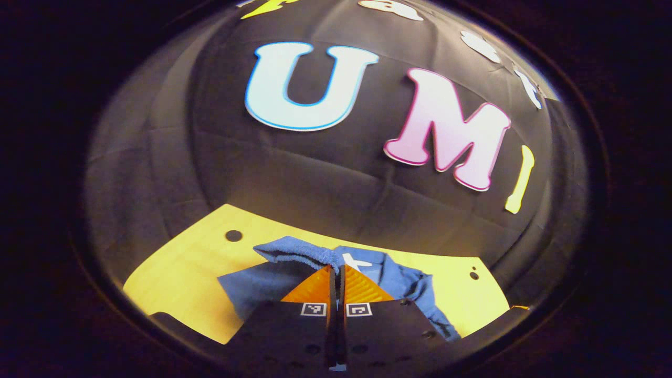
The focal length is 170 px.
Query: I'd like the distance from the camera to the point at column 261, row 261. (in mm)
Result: Around 357 millimeters.
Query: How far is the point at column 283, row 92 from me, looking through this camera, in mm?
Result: Looks like 308 millimeters.
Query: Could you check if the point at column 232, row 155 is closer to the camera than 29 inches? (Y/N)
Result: Y
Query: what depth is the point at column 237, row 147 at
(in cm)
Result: 38.9 centimeters from the camera.
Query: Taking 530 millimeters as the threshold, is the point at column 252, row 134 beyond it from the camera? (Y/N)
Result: N
